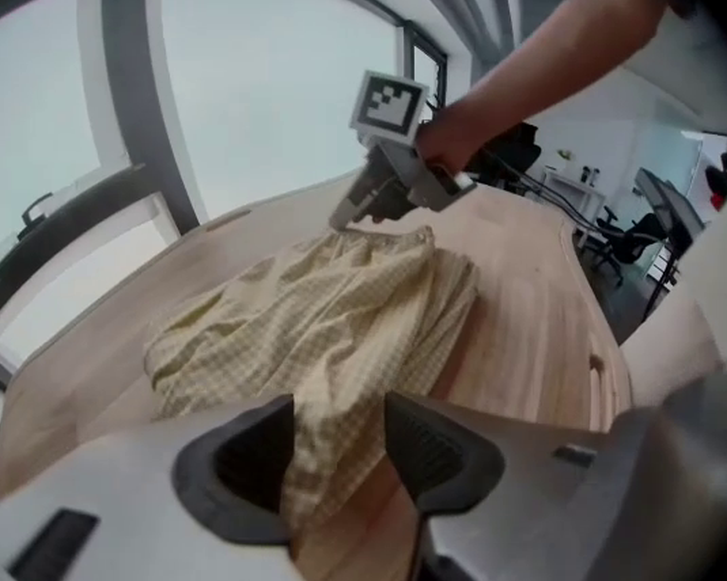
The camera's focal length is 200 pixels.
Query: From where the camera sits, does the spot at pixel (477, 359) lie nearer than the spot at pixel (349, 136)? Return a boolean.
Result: True
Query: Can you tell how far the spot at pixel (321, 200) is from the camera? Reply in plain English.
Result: 47.3 centimeters from the camera.
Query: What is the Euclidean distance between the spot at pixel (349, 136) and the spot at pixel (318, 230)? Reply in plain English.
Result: Somewhere around 112.5 centimeters.
